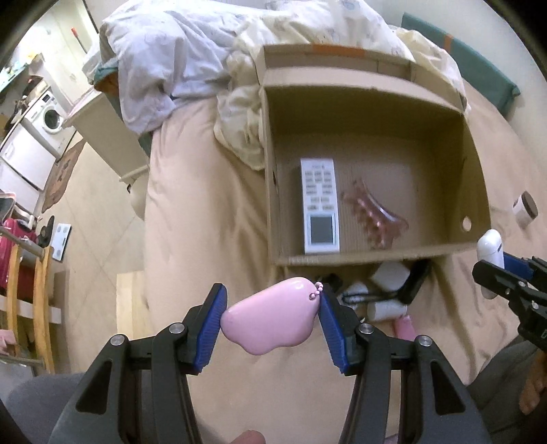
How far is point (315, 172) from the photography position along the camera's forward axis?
0.256 m

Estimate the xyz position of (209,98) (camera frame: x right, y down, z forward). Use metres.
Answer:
(-0.154, -0.331, 0.429)

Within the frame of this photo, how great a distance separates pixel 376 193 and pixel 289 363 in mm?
247

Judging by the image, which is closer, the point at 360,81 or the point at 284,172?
the point at 360,81

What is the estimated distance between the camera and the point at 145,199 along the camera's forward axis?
0.766 meters

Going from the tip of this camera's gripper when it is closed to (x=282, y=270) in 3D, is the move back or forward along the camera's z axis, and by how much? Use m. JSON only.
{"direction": "forward", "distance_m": 0.124}

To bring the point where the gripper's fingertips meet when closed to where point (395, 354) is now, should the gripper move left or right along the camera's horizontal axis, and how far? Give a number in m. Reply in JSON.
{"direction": "right", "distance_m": 0.050}

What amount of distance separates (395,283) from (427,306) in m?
0.073

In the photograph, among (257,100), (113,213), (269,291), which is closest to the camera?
(269,291)

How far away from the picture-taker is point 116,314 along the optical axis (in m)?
0.715

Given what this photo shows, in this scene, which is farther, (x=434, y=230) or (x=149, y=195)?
(x=149, y=195)

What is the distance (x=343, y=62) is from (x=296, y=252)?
346 mm

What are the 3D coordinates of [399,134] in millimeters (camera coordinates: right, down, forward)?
(200, -153, 258)

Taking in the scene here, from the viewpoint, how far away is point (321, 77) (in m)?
0.203

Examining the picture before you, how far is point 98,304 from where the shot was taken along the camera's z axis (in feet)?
2.394

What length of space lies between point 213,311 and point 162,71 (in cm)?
46.6

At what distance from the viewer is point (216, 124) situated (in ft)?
1.190

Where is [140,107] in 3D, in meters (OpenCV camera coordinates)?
(-0.275, -0.263, 0.322)

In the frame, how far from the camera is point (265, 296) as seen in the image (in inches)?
3.96

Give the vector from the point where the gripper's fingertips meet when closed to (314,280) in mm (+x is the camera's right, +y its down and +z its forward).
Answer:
(52, 23, 117)

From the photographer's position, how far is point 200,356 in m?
0.067

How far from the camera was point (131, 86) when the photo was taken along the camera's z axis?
26.9 centimetres

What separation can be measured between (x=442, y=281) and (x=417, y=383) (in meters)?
0.265

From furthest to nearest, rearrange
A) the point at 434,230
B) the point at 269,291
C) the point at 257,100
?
the point at 257,100 → the point at 434,230 → the point at 269,291

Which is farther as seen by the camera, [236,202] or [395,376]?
[236,202]

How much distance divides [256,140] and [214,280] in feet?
0.686

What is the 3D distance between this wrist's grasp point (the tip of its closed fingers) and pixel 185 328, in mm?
66
